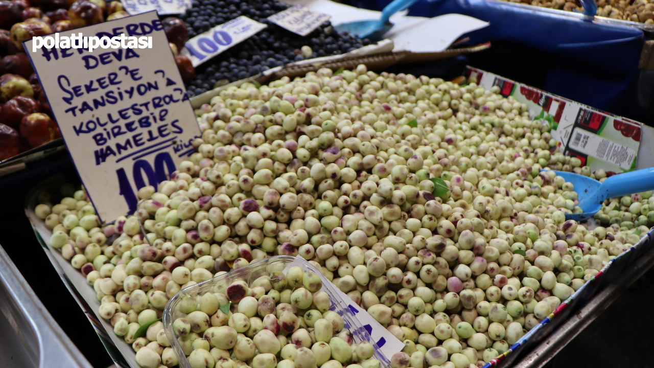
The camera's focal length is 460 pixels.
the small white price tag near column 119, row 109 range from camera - 15.3 inches.
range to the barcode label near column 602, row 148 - 18.9 inches.
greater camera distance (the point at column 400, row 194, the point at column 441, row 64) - The point at column 441, row 64.
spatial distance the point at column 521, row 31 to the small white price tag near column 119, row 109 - 19.8 inches.
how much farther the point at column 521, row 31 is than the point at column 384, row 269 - 11.8 inches.
